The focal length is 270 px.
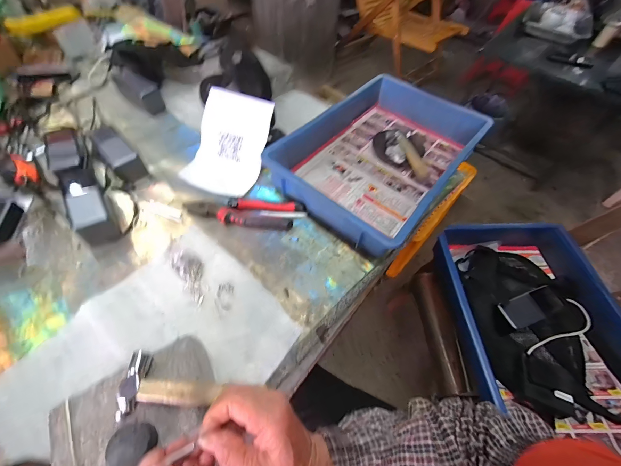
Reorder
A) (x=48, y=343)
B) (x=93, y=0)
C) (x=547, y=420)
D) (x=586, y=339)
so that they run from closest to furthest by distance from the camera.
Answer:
(x=48, y=343) < (x=547, y=420) < (x=586, y=339) < (x=93, y=0)

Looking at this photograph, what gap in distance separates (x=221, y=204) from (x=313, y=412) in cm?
39.2

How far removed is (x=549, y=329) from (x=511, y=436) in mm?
442

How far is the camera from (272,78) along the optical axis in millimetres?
701

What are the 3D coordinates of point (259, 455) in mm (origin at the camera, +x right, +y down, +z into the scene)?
(-42, 181, 222)

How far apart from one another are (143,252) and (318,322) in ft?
1.054

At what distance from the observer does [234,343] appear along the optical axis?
0.388 meters

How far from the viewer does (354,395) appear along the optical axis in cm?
47.5

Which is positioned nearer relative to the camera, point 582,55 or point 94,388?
point 94,388

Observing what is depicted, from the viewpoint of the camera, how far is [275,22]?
1440mm

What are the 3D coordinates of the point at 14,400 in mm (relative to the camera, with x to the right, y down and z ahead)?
(-361, 203, 333)

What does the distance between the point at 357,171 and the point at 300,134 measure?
0.490 feet

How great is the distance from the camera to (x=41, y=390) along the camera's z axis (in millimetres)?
339

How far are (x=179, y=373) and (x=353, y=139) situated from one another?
577 mm

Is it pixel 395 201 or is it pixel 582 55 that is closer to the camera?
pixel 395 201

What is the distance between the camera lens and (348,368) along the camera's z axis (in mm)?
869

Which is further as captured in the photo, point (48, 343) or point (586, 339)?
point (586, 339)

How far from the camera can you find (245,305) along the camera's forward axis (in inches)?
16.41

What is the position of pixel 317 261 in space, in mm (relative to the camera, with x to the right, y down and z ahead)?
(12, 49, 468)

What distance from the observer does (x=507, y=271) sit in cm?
60.4

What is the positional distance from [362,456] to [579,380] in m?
0.488

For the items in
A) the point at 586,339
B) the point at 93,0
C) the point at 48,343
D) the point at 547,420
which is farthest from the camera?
the point at 93,0

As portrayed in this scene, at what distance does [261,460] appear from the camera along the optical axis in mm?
221
